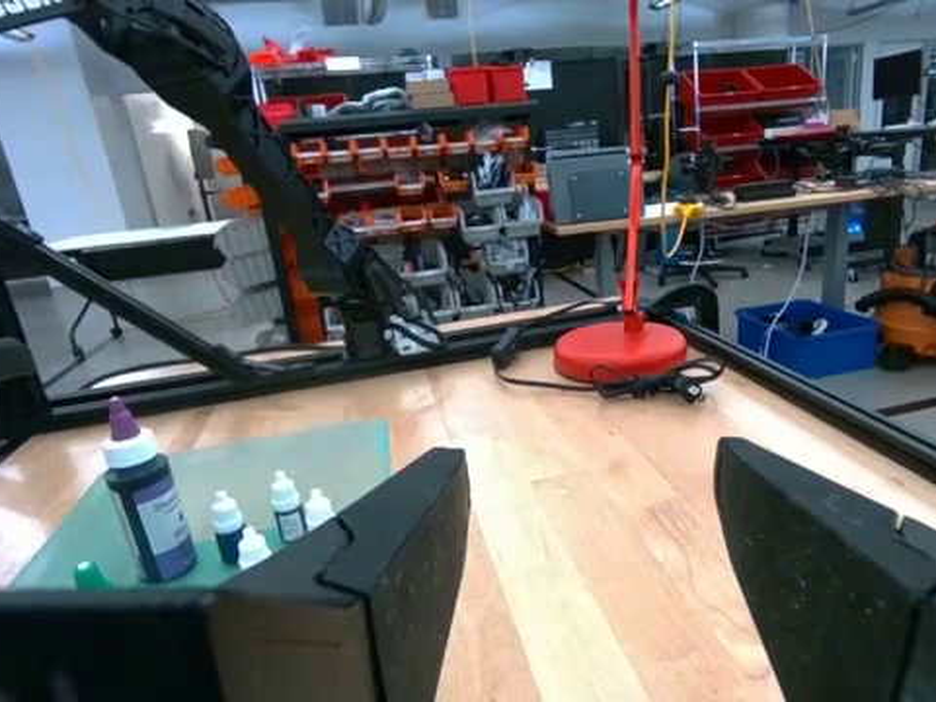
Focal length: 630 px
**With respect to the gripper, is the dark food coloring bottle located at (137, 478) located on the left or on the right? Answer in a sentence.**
From the hand's current position, the dark food coloring bottle located at (137, 478) is to the left.

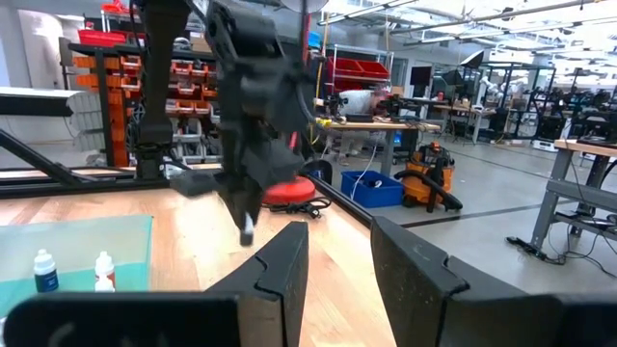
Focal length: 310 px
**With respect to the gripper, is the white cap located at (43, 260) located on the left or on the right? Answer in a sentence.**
From the hand's current position, the white cap located at (43, 260) is to the left.

